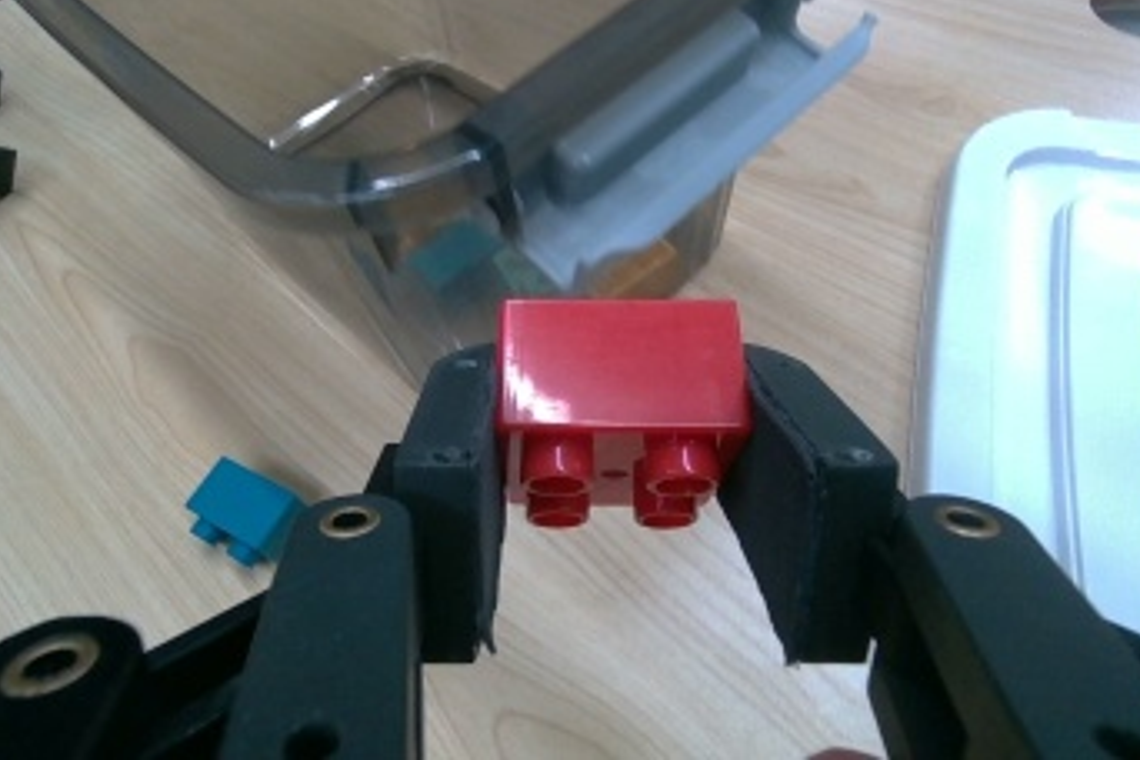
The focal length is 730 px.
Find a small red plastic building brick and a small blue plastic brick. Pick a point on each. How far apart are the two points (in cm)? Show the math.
Small red plastic building brick: pixel (621, 391), depth ≈ 8.6 cm
Small blue plastic brick: pixel (245, 508), depth ≈ 21.9 cm
Offset in the image plane ≈ 11.0 cm
Depth offset = 21.9 − 8.6 = 13.3 cm
Distance = √(offset in the image plane² + depth offset²) = √(11.0² + 13.3²) = 17.3 cm
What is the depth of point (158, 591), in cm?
22.4
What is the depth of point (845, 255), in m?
0.259
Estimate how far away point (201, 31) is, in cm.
29.4
